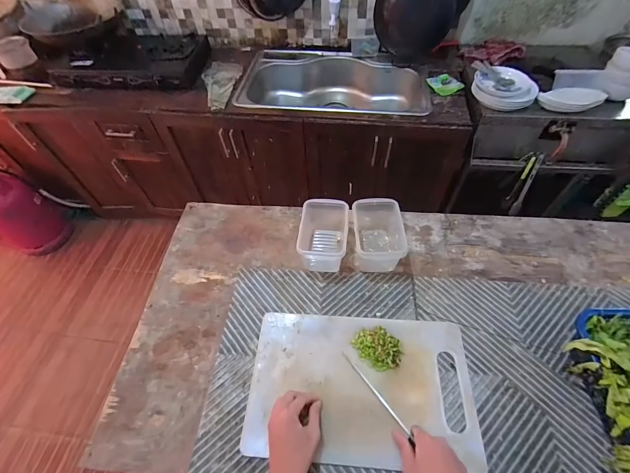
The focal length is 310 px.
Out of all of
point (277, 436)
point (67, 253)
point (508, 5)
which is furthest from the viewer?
point (67, 253)

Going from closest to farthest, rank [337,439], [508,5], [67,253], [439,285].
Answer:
[337,439], [439,285], [508,5], [67,253]

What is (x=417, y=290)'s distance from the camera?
0.674 metres

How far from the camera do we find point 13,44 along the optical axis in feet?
4.862

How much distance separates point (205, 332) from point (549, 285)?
74.3 cm

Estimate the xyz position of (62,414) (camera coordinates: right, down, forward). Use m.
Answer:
(-1.131, 0.798, 1.388)

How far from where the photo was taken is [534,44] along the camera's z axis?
1447 millimetres

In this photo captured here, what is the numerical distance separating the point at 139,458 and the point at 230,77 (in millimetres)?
1432

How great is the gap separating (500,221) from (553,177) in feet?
3.246

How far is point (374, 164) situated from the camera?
1353mm

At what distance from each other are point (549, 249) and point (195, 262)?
84.3 centimetres

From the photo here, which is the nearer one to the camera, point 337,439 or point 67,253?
point 337,439

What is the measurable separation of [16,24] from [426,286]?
209.5 centimetres

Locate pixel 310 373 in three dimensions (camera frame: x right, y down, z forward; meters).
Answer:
(-0.009, 0.259, 0.587)

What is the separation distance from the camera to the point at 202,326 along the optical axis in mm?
662

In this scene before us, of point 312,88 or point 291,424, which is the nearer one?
point 291,424

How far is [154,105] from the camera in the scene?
1.352 meters

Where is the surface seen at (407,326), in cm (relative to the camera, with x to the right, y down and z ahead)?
(18.7, 18.2, 62.6)

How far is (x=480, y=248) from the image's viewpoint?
0.742m

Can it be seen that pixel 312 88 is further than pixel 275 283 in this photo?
Yes

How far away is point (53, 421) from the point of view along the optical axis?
53.98 inches

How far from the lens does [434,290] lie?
671 millimetres

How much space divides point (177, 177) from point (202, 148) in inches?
13.38
